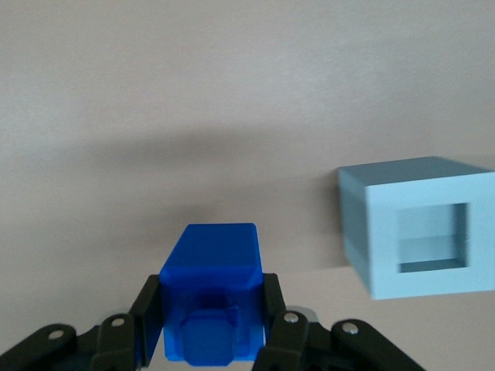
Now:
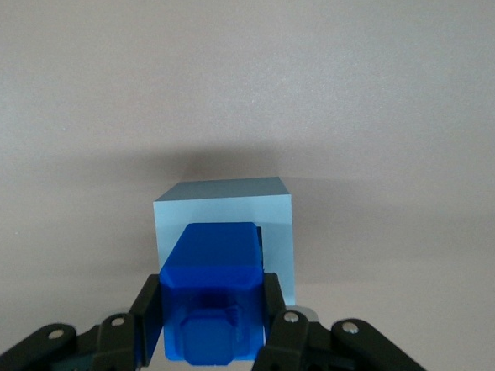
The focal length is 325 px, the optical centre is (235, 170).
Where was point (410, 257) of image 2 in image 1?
out of view
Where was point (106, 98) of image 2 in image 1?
[267, 91]
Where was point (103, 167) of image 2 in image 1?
[264, 158]
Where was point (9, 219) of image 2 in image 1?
[173, 211]
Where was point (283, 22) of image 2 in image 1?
[441, 9]
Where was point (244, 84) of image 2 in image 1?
[402, 71]
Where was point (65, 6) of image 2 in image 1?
[228, 5]
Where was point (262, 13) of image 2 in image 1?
[421, 1]
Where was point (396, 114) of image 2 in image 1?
out of view
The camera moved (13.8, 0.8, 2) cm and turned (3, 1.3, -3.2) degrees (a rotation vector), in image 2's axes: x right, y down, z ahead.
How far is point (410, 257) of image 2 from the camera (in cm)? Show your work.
Same point in image 1: out of view, so can't triangulate
Estimated depth ≈ 28.9 cm
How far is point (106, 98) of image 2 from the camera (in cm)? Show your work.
Same point in image 1: (267, 91)
Lens distortion: small
With the camera's turn undone = (267, 91) rotated by (-3, -1.3, 3.2) degrees = (263, 111)
Disparity in x = 263 - 106 = 157 px
Pixels from centre = 263 - 235 = 28 px
Depth = (focal length * move right - pixels from centre * move ahead) / disparity = (325 * 13.8 - 28 * 2) / 157 = (4485 - 56) / 157 = 4429 / 157 = 28.2 cm
